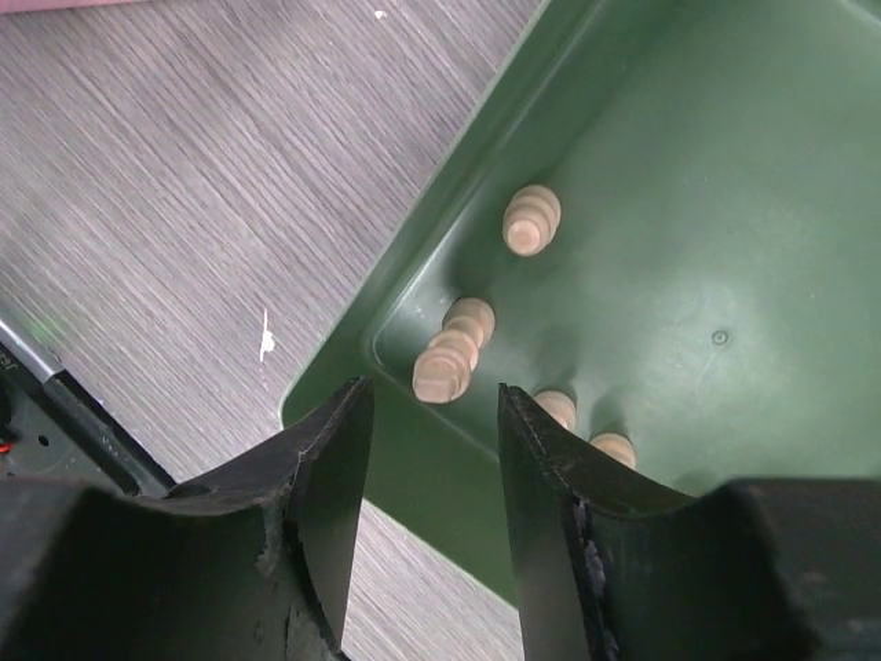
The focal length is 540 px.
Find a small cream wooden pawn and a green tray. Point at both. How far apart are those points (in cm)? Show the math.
Small cream wooden pawn: pixel (445, 365), depth ~ 14.7 cm
Green tray: pixel (702, 134), depth ~ 15.3 cm
Offset across the image ~ 9.9 cm
Depth offset = 15.3 - 14.7 = 0.6 cm
Straight-line distance = sqrt(offset across the image**2 + depth offset**2) = sqrt(9.9**2 + 0.6**2) = 9.9 cm
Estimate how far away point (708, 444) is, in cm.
18.7
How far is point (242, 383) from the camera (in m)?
0.23
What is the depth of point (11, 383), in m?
0.25
